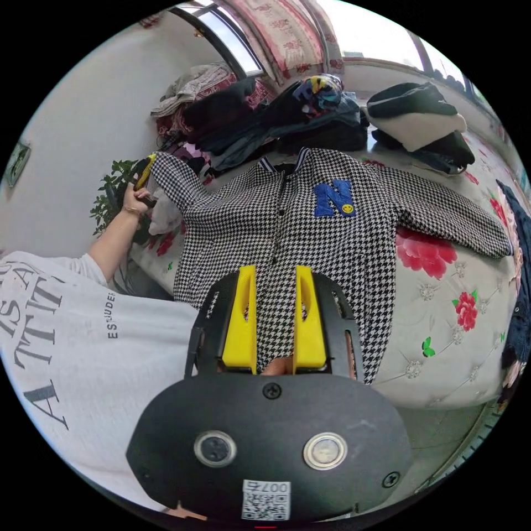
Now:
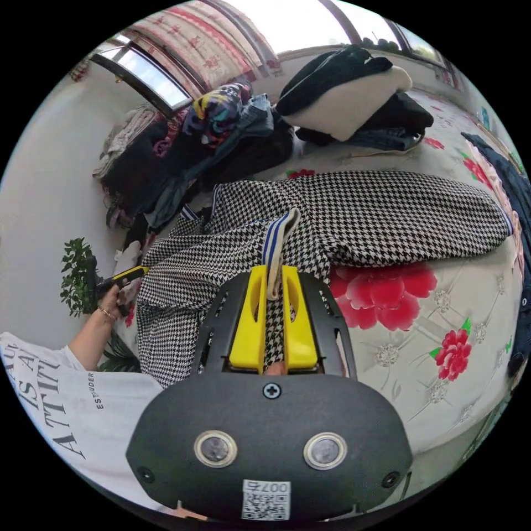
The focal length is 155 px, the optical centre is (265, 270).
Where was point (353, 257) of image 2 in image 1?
[411, 221]
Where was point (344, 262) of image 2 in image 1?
[405, 223]
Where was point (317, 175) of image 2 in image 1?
[388, 168]
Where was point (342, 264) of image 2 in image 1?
[403, 225]
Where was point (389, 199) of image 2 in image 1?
[434, 199]
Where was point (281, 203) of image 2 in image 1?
[365, 175]
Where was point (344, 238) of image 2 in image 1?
[406, 210]
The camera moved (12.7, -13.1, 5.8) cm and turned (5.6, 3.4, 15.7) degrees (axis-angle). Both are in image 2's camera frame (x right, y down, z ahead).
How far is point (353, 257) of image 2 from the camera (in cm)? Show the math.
Same point in image 1: (411, 221)
Lens distortion: too large to triangulate
Depth ~ 19.1 cm
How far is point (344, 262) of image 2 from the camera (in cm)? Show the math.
Same point in image 1: (405, 223)
Lens distortion: too large to triangulate
Depth ~ 20.3 cm
